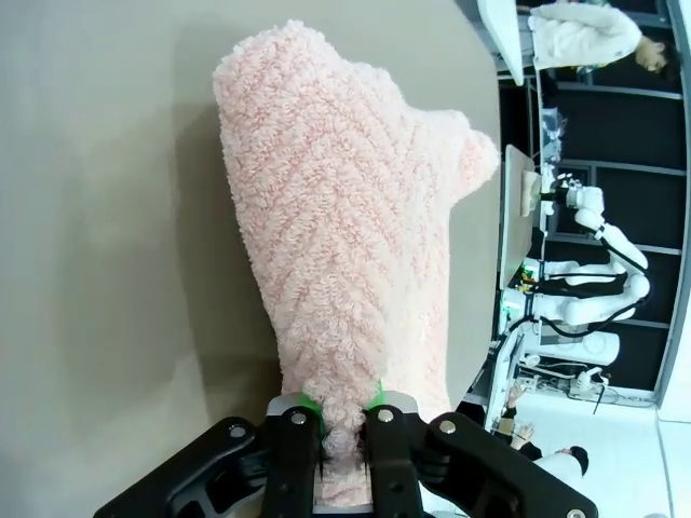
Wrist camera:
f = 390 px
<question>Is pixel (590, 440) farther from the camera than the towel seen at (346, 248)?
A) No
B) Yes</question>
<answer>B)</answer>
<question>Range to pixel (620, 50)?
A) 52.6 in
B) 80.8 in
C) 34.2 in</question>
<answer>A)</answer>
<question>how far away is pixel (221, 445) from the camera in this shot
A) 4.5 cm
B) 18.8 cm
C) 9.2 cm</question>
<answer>C)</answer>
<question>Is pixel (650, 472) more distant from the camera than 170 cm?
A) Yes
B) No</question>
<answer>A)</answer>
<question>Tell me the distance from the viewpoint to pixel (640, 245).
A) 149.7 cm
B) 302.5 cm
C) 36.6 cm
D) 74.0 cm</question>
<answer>B)</answer>
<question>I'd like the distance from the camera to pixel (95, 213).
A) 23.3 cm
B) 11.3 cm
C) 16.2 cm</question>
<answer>B)</answer>
